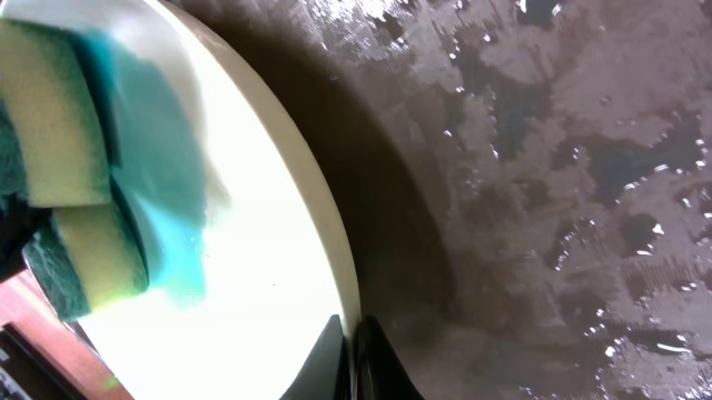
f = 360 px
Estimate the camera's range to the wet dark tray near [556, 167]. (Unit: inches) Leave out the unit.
2.9
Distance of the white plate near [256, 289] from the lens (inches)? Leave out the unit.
5.0
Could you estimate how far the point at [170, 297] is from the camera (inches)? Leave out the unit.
6.2
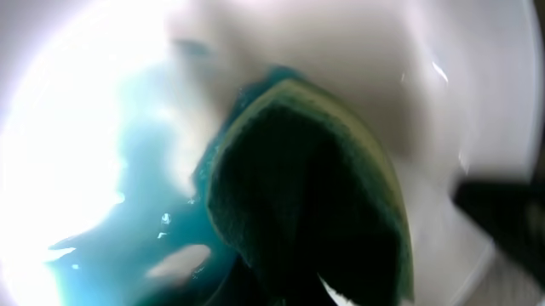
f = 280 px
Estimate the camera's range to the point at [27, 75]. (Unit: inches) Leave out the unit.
2.4
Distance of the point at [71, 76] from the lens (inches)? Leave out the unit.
2.5
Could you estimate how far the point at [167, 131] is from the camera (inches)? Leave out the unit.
3.0
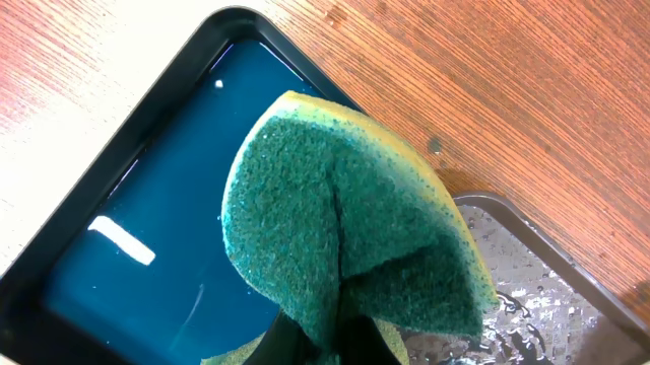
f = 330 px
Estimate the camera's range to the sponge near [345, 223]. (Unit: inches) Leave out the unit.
3.0
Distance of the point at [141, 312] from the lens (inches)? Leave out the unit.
10.0
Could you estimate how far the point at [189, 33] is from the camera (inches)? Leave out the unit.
8.6
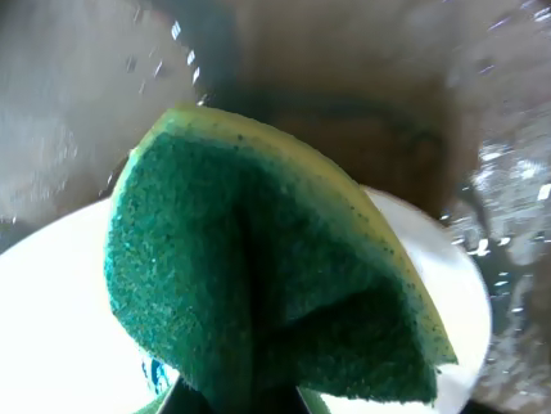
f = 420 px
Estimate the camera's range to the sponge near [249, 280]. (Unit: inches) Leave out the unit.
2.9
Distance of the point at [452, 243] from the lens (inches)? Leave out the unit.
5.8
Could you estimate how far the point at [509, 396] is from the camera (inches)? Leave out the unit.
8.4
